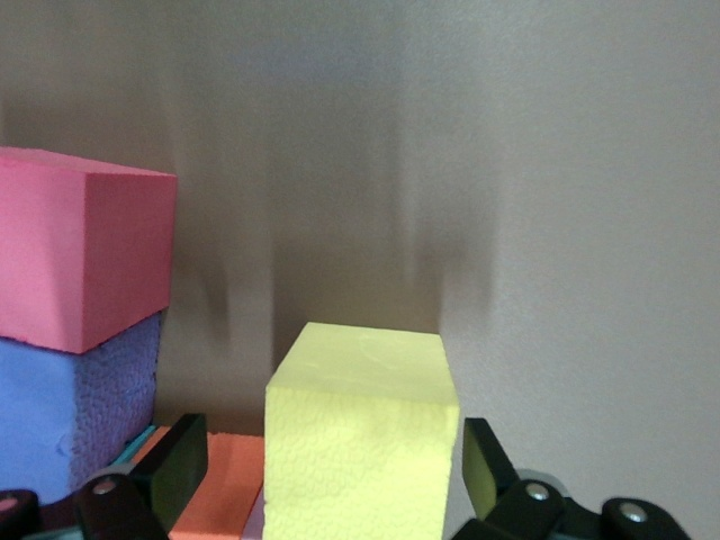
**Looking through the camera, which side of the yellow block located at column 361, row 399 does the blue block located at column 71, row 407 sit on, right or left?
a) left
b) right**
a)

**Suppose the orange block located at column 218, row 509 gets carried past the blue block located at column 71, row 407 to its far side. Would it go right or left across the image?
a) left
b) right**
a)

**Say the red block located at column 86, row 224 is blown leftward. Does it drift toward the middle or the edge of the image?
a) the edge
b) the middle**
a)

